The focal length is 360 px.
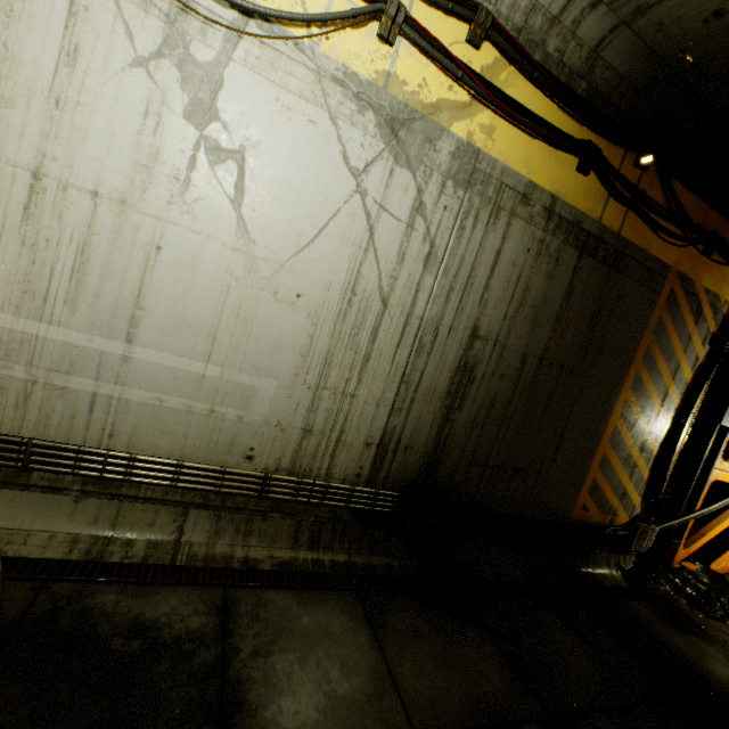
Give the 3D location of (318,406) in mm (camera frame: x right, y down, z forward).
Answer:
(-550, 495, 4344)

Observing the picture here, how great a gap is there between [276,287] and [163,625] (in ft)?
10.7

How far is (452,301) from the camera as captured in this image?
15.2 ft

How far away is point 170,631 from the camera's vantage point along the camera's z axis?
307 centimetres

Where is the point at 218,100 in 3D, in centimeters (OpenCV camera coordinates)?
(-137, -247, 341)

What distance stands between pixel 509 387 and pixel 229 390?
3772mm

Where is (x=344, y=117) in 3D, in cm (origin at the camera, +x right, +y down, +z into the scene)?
(-21, -257, 379)

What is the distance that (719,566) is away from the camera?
8.32 meters

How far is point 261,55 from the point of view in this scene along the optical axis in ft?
11.3

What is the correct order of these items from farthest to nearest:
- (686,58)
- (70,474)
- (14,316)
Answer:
(686,58), (70,474), (14,316)

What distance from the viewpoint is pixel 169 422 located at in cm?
384

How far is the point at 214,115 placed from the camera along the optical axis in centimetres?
342

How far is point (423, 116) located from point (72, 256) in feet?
12.5

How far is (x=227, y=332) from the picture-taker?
151 inches

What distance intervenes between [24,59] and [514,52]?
15.6 feet

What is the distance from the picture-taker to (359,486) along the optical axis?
4.74 meters

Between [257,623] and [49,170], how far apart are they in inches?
175

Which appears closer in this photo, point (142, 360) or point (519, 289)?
point (142, 360)

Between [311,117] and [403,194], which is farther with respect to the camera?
[403,194]

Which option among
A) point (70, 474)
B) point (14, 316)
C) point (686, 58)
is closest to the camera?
point (14, 316)

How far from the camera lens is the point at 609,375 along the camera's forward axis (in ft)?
19.2

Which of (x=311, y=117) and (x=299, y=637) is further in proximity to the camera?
(x=311, y=117)

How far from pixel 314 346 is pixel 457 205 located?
7.94 ft
